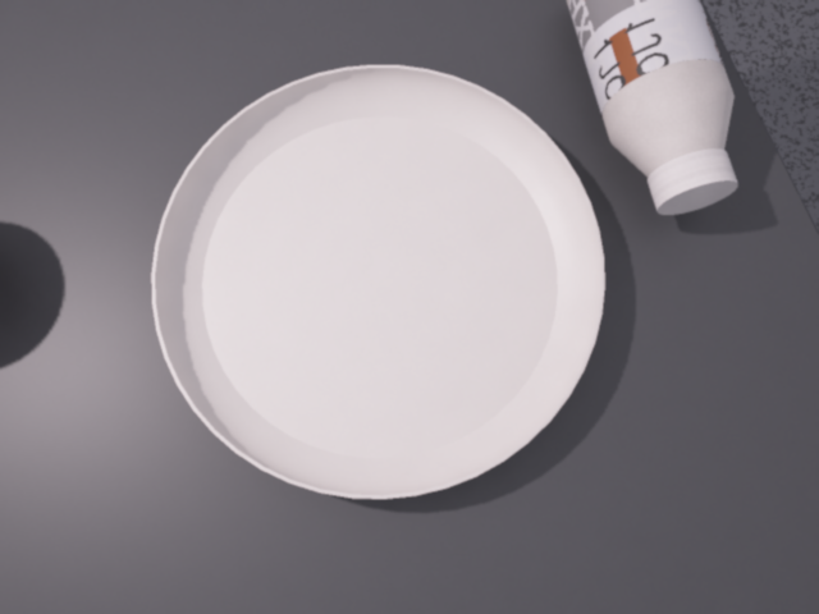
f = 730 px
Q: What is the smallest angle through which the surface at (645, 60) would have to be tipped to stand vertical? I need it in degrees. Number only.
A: 60
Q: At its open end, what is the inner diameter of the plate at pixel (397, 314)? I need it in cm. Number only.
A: 16.9
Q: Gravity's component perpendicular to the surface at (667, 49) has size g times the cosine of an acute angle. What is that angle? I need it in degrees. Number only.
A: 10
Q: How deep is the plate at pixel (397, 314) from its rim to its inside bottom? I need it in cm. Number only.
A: 1.6
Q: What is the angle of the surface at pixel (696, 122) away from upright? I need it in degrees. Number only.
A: 64
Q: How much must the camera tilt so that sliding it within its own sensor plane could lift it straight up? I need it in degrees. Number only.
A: 76
